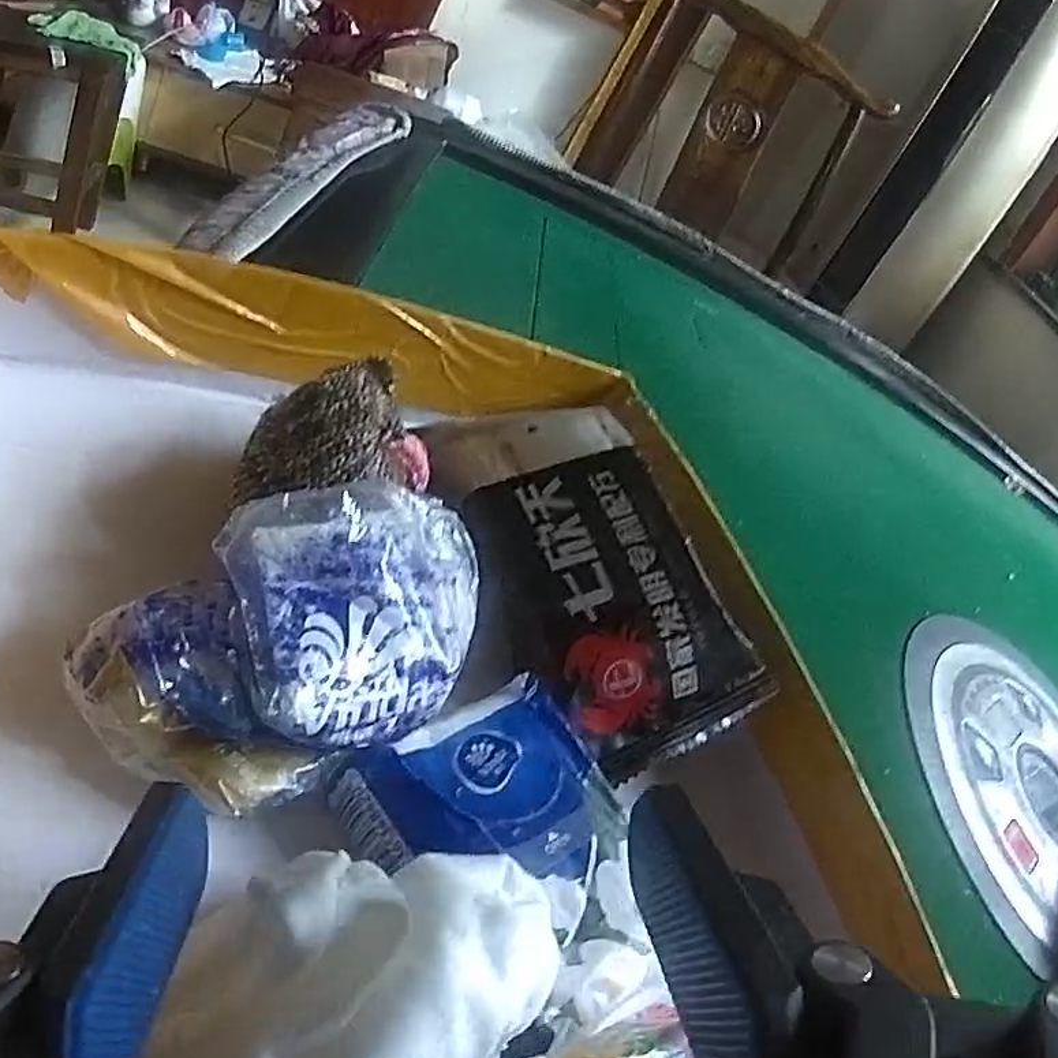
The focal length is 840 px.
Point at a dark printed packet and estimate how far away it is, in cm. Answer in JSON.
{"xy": [612, 608], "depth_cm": 20.7}
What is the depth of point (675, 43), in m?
1.788
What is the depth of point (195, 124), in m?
1.814
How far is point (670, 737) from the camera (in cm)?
20.8
